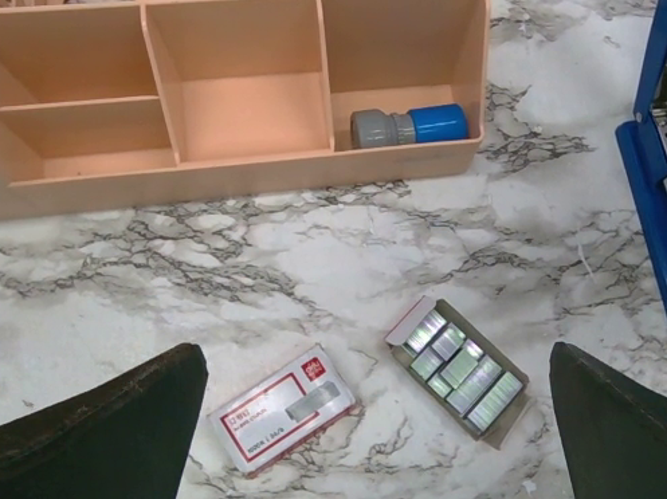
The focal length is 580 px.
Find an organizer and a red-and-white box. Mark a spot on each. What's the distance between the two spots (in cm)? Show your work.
Organizer: pixel (48, 89), depth ≈ 30.9 cm
Red-and-white box: pixel (293, 404), depth ≈ 29.9 cm
Offset in the image plane ≈ 21.4 cm
Depth offset = 30.9 − 29.9 = 1.0 cm
Total distance = √(offset in the image plane² + depth offset²) = √(21.4² + 1.0²) = 21.4 cm
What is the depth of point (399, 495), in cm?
30.8
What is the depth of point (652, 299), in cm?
35.0
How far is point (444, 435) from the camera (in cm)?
31.8
